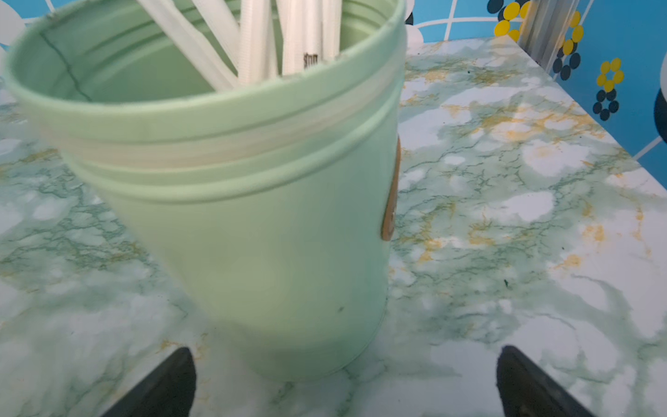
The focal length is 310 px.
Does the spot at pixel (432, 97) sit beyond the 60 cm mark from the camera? No
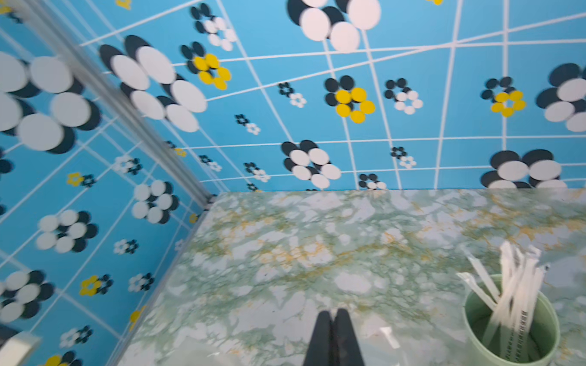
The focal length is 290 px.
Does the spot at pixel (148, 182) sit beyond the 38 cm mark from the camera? Yes
